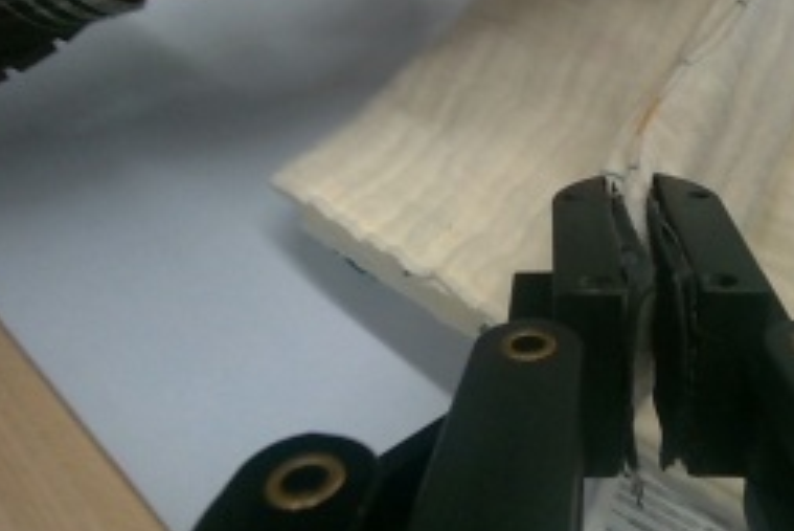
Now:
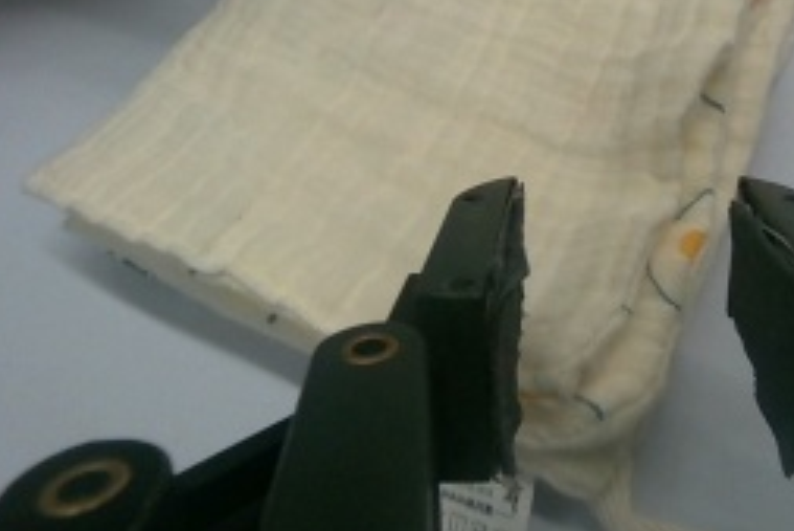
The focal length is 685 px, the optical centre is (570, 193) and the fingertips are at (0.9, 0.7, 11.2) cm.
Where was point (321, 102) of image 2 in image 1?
[522, 123]
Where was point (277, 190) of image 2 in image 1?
[482, 201]
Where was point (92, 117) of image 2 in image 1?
[335, 127]
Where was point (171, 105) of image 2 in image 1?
[397, 120]
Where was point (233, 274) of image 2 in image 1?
[441, 278]
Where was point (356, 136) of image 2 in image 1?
[554, 155]
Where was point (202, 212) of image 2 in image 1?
[418, 217]
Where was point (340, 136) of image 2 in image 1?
[539, 155]
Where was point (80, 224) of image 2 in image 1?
[317, 220]
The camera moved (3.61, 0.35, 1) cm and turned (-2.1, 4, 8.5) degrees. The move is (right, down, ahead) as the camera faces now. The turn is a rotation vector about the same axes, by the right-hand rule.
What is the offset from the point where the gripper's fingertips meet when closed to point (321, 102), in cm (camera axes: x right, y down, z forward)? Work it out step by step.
Match in image 1: (522, 123)
Lens distortion: small
Without the rotation = (522, 123) rotated by (2.1, -4, -8.5) degrees = (462, 108)
Shift in x = 462 - 321 = 141 px
Pixels from centre = 462 - 570 = -108 px
Depth = (focal length * move right - pixels from centre * move ahead) / shift = (685 * 3.61 - (-108) * 1) / 141 = (2472.85 - (-108)) / 141 = 2580.85 / 141 = 18.3 cm
Right of the camera = (x - centre x) * depth / focal length = (321 - 570) * 18.3 / 685 = -6.7 cm
Down from the camera = (y - centre y) * depth / focal length = (102 - 193) * 18.3 / 685 = -2.4 cm
Offset = (right, down, depth) - fingertips = (-6.7, -2.4, 18.3) - (0.9, 0.7, 11.2) = (-7.6, -3.1, 7.1) cm
Would closing now pinch that exact spot? no
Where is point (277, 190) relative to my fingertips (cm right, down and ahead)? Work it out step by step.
Match in image 1: (482, 201)
Lens distortion: small
Without the rotation = (482, 201) rotated by (2.1, -4, -8.5) degrees = (433, 193)
Shift in x = 433 - 277 = 156 px
Pixels from centre = 433 - 570 = -137 px
Depth = (focal length * move right - pixels from centre * move ahead) / shift = (685 * 3.61 - (-137) * 1) / 156 = (2472.85 - (-137)) / 156 = 2609.85 / 156 = 16.7 cm
Right of the camera = (x - centre x) * depth / focal length = (277 - 570) * 16.7 / 685 = -7.1 cm
Down from the camera = (y - centre y) * depth / focal length = (190 - 193) * 16.7 / 685 = -0.1 cm
Offset = (right, down, depth) - fingertips = (-7.1, -0.1, 16.7) - (0.9, 0.7, 11.2) = (-8.0, -0.8, 5.5) cm
Would closing now pinch that exact spot? no
